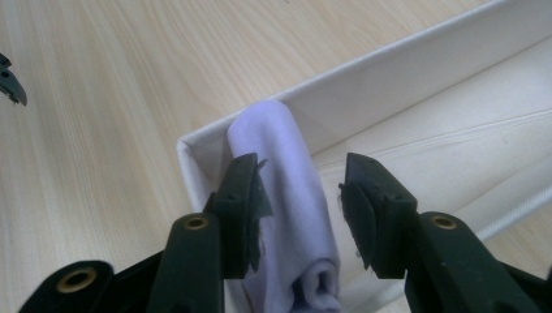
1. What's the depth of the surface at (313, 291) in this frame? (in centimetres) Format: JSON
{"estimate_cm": 8}
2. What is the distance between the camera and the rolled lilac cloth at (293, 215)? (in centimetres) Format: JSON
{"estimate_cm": 9}
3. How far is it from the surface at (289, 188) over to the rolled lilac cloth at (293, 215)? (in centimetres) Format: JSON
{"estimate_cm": 1}
